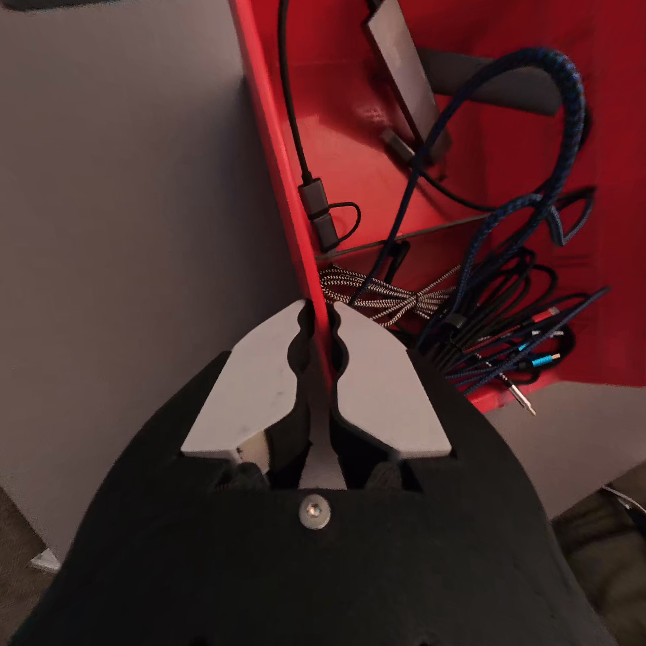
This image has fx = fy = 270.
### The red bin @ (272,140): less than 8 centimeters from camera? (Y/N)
N

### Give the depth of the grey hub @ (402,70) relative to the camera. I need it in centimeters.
It's roughly 17 centimeters from the lens.

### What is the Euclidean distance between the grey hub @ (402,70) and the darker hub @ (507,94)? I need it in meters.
My estimate is 0.07 meters.

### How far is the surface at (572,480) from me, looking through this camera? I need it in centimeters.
The camera is 34 centimeters from the surface at (572,480).

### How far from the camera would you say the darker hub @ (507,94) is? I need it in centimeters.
The depth is 17 centimeters.

